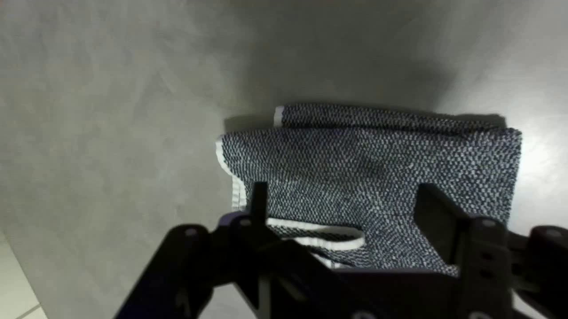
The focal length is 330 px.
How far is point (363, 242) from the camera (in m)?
0.266
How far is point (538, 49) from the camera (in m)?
0.220
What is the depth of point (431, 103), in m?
0.254
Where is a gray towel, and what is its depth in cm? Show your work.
Location: (344, 163)
Edge pixels: (233, 176), (511, 201)
Apparent size = sqrt((511 - 233)^2 + (201 - 176)^2) = 279 px
Real size: about 22.4 cm
Distance = focal length * real size / apparent size = 330 * 22.4 / 279 = 26.5 cm
